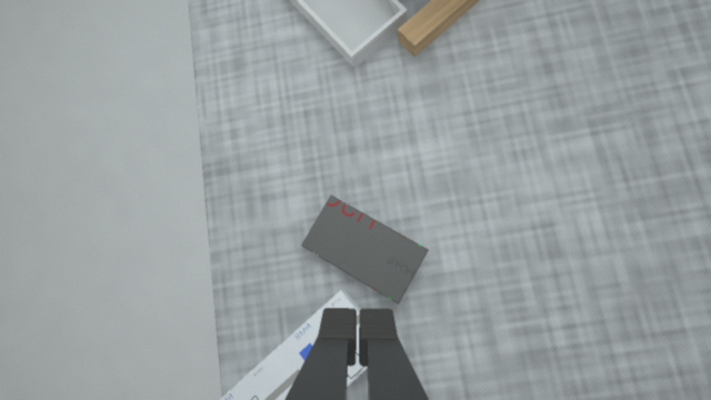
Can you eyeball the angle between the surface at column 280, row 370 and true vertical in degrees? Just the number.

90

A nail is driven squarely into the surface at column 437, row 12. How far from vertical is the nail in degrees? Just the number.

0

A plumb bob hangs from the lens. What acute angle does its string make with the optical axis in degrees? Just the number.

13

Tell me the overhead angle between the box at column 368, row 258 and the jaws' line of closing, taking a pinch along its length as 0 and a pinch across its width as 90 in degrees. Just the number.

30

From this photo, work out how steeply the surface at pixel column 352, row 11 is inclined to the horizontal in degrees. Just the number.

0

